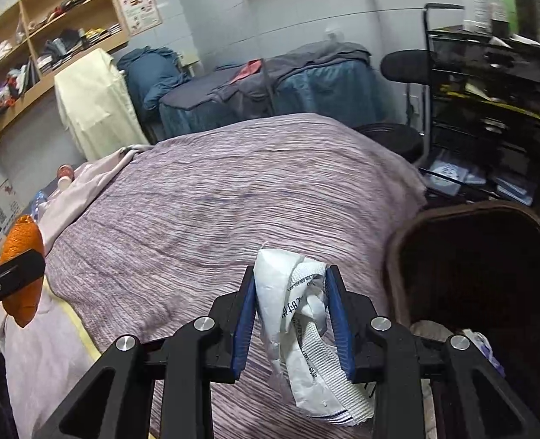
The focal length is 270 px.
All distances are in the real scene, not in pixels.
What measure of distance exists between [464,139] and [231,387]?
2.193ft

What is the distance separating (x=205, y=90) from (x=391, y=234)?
1.368m

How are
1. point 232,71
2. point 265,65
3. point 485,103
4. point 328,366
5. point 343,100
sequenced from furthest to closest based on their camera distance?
point 232,71, point 343,100, point 265,65, point 485,103, point 328,366

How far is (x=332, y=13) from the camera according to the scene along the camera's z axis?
1004mm

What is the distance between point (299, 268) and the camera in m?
0.104

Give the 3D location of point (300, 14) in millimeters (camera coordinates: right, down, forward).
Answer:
(145, -1137, 1158)

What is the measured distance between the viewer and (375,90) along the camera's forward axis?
997 millimetres

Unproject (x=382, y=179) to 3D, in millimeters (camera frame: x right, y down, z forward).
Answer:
(129, -46, 283)

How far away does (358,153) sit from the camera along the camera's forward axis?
0.294 meters

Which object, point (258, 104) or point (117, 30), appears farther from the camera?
point (117, 30)

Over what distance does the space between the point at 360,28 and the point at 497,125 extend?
0.896 m

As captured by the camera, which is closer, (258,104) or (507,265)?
(507,265)

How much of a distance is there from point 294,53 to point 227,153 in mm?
748

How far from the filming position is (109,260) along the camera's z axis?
325 mm

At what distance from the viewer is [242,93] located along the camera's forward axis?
81.0 centimetres

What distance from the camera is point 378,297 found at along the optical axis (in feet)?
0.657

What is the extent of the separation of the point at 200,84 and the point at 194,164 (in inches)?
57.31

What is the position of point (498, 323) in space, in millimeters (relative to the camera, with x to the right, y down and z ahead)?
(342, 166, 271)

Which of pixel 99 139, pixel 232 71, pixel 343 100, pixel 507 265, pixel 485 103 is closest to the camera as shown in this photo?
pixel 507 265

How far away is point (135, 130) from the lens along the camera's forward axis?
1.439 metres

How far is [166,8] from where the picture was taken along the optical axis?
2.059 m

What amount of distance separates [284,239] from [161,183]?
0.974 ft

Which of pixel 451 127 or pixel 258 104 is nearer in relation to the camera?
pixel 451 127
